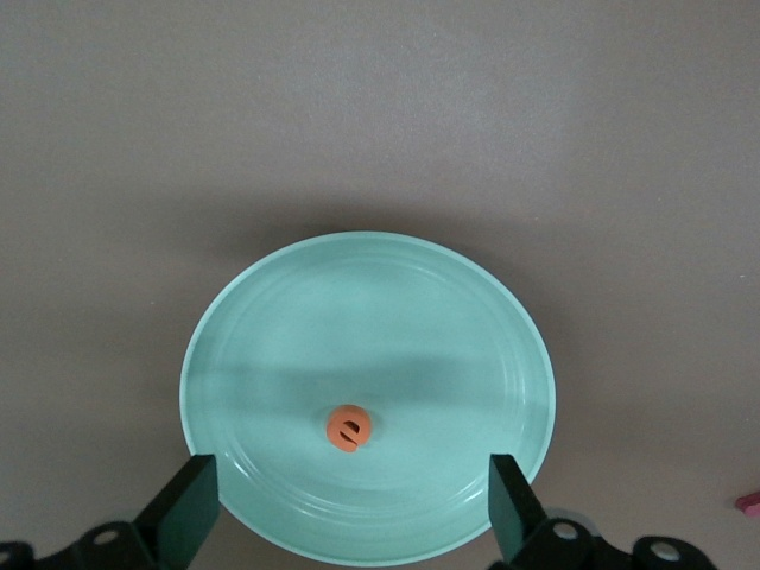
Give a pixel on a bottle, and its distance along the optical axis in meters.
bottle not visible

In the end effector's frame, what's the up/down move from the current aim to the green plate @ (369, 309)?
up 0.044 metres

